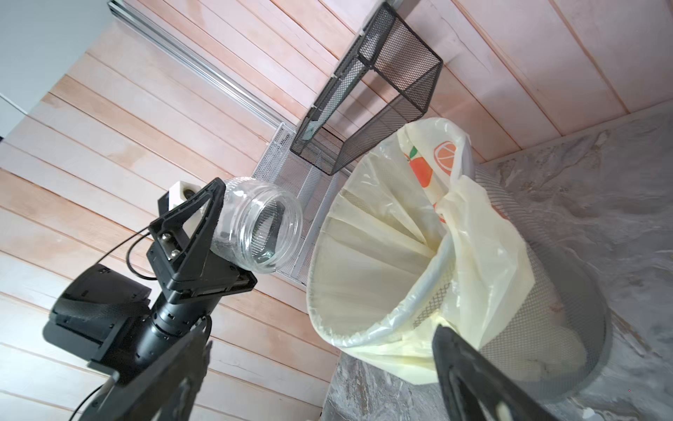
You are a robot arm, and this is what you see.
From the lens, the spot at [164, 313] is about 9.2 inches away.
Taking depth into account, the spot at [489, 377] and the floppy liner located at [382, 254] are 13.1 inches apart.
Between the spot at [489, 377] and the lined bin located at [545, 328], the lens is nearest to the spot at [489, 377].
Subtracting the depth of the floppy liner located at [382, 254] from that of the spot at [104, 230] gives 6.7 inches.
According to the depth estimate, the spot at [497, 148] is 20.4 inches from the camera.
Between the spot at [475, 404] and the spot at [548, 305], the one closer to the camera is the spot at [475, 404].
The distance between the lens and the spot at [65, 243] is 21.0 inches.
